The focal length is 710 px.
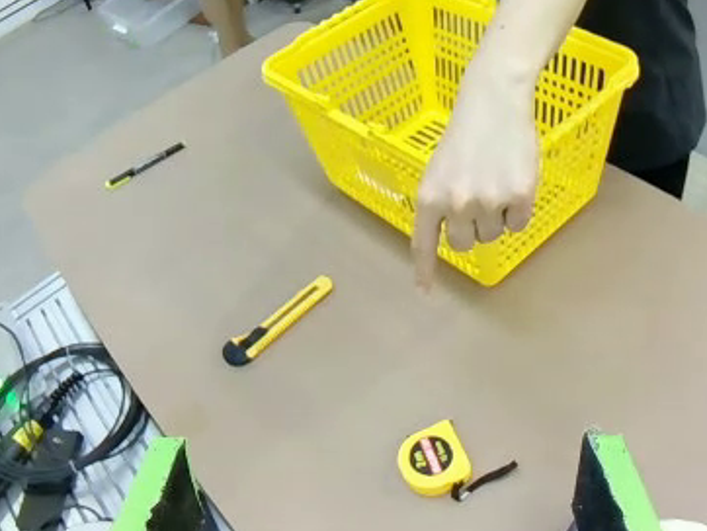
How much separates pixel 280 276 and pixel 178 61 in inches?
101.16

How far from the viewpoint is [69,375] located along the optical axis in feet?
3.14

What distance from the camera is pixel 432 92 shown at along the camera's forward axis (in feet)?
3.05

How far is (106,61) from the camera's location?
327.1 centimetres

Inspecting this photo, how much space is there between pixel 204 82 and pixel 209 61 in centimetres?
199.2

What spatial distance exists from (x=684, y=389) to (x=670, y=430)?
0.152 ft

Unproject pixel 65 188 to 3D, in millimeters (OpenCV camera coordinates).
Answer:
(-448, -117, 1038)

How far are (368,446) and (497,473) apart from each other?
0.12 meters

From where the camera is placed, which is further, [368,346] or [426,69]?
[426,69]

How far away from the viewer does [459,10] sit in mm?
813

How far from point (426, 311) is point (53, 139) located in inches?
103.67

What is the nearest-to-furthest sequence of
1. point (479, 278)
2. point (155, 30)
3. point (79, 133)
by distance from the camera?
1. point (479, 278)
2. point (79, 133)
3. point (155, 30)

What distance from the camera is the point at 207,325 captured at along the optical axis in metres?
0.79

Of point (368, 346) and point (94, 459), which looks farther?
point (94, 459)

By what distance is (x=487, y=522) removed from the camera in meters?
0.57

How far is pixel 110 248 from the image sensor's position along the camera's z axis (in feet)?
3.02

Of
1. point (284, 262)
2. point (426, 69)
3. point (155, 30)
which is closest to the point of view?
point (284, 262)

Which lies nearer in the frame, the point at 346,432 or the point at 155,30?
the point at 346,432

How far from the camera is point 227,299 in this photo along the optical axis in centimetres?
81.2

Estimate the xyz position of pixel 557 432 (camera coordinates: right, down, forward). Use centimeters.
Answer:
(18.4, 15.3, 61.6)

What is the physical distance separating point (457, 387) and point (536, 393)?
7.5 cm

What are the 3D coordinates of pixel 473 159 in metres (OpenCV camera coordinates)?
(0.082, -0.073, 0.480)

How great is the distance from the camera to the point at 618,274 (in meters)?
0.71
